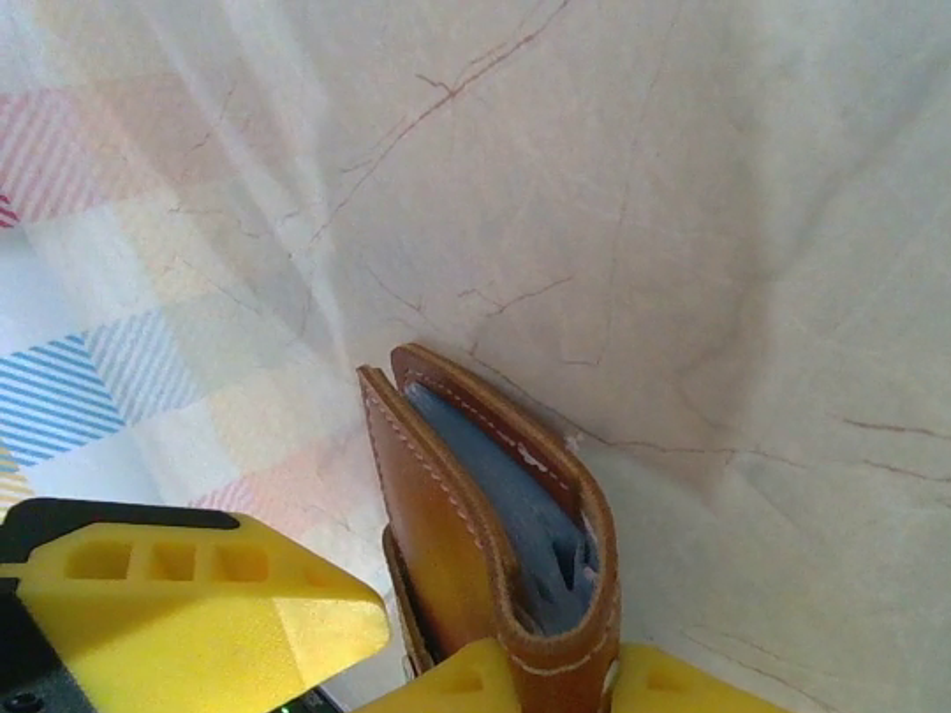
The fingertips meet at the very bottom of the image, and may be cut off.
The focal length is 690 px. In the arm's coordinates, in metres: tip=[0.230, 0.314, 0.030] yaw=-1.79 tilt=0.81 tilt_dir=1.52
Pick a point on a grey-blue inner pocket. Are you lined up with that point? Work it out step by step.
Grey-blue inner pocket: pixel (553, 550)
Where the gripper would land if lowered vertically: (662, 605)
Gap right in the image ≈ -0.005 m
Gap up in the image ≈ 0.020 m
Image right, in the arm's axes = (cos(yaw), sin(yaw)) = (cos(-1.79), sin(-1.79)) = (-0.217, -0.976)
Image up, in the arm's axes = (-sin(yaw), cos(yaw)) = (0.976, -0.217)
Move = gap right · image right + gap up · image up = -0.005 · (-0.217, -0.976) + 0.020 · (0.976, -0.217) = (0.021, 0.001) m
Goal = tip + move = (0.230, 0.314) + (0.021, 0.001) = (0.251, 0.315) m
Length of the move = √(0.021² + 0.001²) = 0.021 m
Lined up (within 0.02 m)? 0.021 ≥ 0.02, so no
